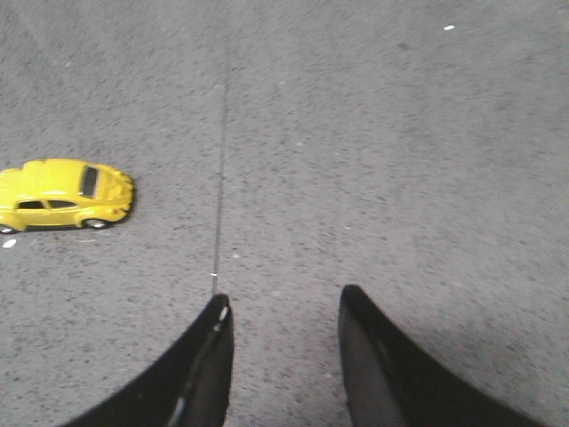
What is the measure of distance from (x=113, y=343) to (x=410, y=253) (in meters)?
0.208

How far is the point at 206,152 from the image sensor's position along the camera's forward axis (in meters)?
0.362

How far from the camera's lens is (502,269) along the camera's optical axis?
30.0 centimetres

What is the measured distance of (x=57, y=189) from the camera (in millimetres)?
305

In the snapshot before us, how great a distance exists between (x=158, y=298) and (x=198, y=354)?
23.0 centimetres

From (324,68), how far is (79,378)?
12.49 inches

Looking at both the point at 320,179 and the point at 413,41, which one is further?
the point at 413,41

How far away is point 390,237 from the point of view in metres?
0.315

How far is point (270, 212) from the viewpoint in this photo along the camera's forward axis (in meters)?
0.330

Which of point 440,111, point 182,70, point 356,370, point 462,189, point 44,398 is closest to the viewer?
point 356,370

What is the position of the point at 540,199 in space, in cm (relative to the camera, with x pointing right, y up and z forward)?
(19.1, 0.3, 32.7)

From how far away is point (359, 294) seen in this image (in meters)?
0.108

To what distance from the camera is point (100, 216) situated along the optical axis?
31.5 centimetres

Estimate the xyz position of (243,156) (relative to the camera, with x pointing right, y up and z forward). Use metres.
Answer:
(-0.032, 0.039, 0.359)

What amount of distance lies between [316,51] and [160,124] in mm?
164

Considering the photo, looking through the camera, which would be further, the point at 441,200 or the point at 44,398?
the point at 441,200

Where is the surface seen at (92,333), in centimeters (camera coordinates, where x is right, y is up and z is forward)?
(-12.4, -8.5, 28.9)

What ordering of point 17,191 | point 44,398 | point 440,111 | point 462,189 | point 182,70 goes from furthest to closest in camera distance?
point 182,70 > point 440,111 > point 462,189 > point 17,191 > point 44,398

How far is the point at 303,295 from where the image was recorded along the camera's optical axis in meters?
0.295

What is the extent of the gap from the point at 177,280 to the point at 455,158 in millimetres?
233

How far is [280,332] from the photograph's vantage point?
0.284 m

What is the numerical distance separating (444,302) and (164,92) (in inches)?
11.51

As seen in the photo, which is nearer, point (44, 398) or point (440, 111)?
point (44, 398)
